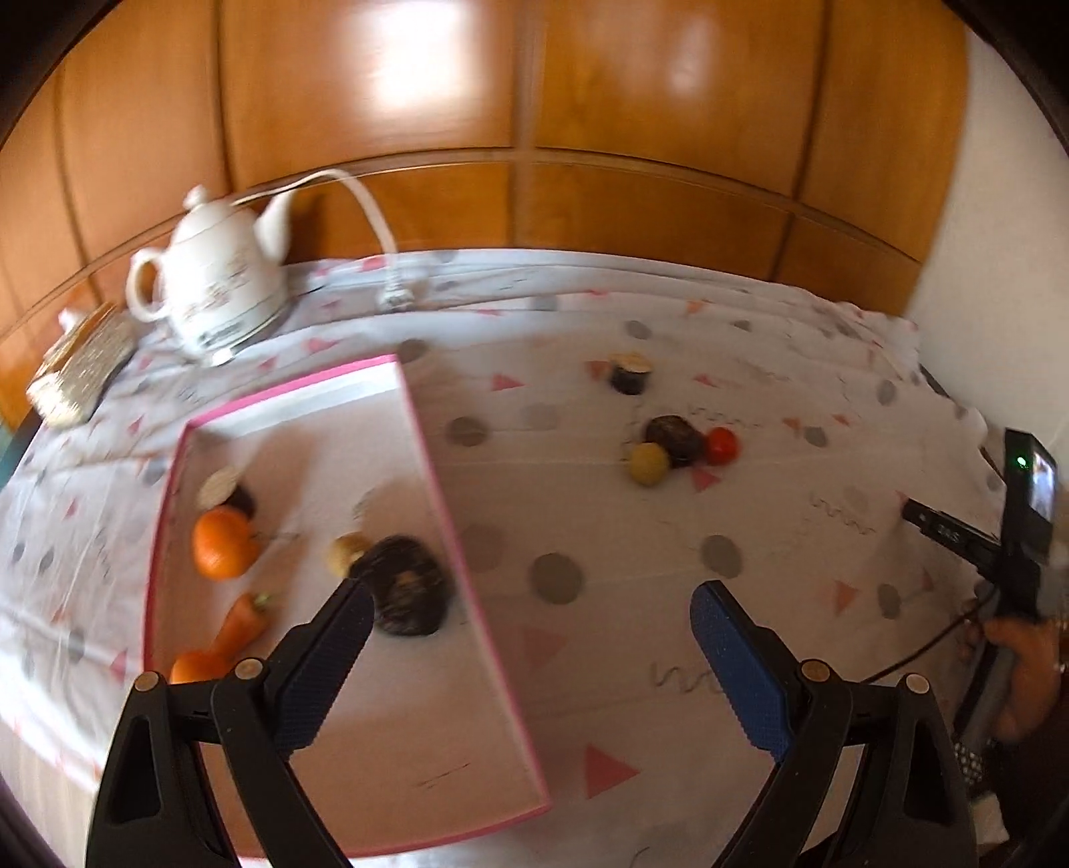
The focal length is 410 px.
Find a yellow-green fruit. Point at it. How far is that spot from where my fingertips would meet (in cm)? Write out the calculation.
Where the fingertips would meet: pixel (530, 572), depth ≈ 13.1 cm
Yellow-green fruit: pixel (649, 465), depth ≈ 25.3 cm
Forward = object depth − fingertip depth = 25.3 − 13.1 = 12.2 cm
Right of the fingertips ≈ 7.5 cm
Down from the fingertips ≈ -3.5 cm
Total distance = √(forward² + right² + down²) = √(12.2² + 7.5² + (-3.5)²) = 14.7 cm
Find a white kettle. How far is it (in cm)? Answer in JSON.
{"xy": [218, 288], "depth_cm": 29.8}
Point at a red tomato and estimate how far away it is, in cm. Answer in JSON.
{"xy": [720, 446], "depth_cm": 26.9}
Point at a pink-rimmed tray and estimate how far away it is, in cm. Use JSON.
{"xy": [428, 468], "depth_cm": 21.8}
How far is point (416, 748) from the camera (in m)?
0.146
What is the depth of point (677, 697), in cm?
16.9
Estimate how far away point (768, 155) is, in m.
0.357
